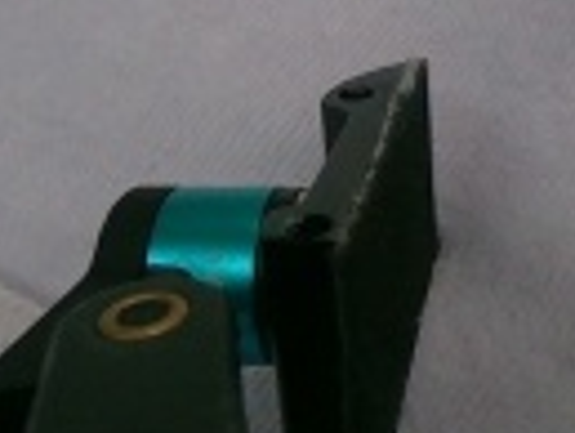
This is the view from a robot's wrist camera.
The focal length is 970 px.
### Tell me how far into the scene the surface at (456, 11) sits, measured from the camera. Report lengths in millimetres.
107

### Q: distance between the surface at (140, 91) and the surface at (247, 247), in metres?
0.043

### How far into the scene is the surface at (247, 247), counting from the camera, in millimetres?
78

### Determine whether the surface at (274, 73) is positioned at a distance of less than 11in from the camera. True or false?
True

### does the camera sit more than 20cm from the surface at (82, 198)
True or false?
False

